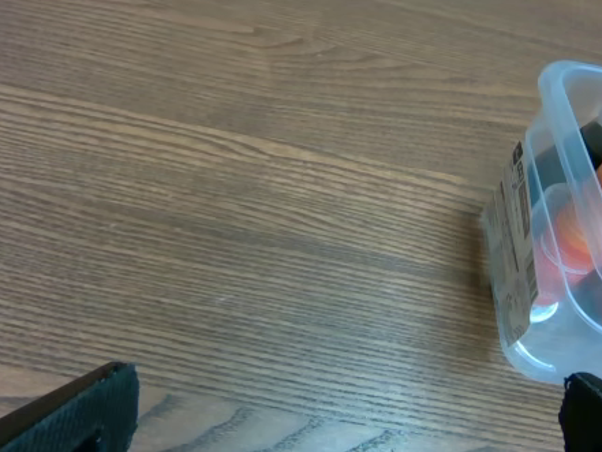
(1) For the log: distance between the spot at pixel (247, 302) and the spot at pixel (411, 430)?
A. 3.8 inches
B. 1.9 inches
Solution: A.
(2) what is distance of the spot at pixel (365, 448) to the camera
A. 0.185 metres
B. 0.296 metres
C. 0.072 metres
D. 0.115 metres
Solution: A.
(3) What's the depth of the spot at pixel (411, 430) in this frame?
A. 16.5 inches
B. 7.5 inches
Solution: B.
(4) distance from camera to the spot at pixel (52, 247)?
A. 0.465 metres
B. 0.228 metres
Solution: B.
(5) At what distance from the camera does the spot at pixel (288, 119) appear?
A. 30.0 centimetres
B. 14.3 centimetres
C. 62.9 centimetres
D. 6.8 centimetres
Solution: A.
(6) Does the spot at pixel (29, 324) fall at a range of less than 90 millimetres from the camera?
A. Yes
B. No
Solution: B.
